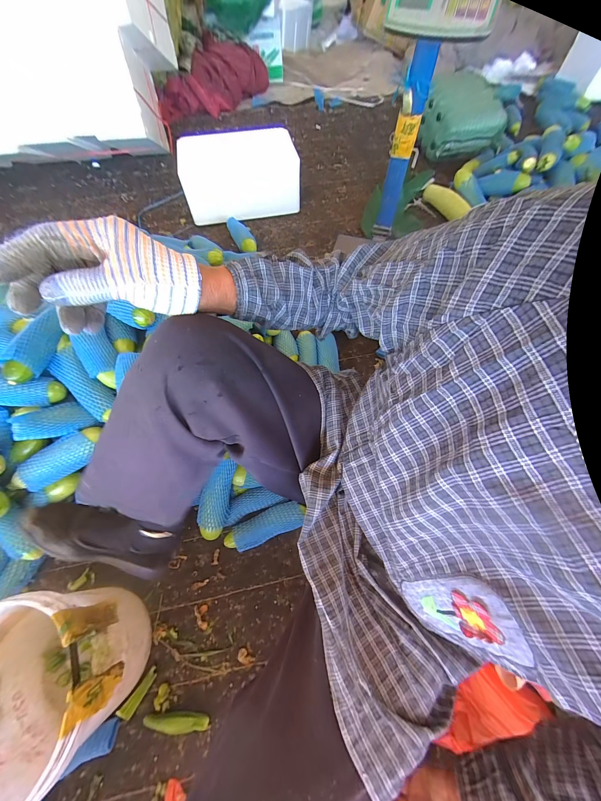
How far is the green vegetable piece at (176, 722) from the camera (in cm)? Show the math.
Edges: (144, 725), (210, 720)
True size ≈ 12.8 cm
Apparent size = √((210 − 144)² + (725 − 720)²) = 66 px
Focal length ≈ 280 px
Depth = focal length × true size ÷ apparent size = 280 × 12.8 ÷ 66 = 54.3 cm
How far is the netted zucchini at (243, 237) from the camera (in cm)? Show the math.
Edges: (230, 217), (252, 252)
True size ≈ 16.9 cm
Apparent size = √((252 − 230)² + (252 − 217)²) = 41 px
Depth = focal length × true size ÷ apparent size = 280 × 16.9 ÷ 41 = 115.4 cm
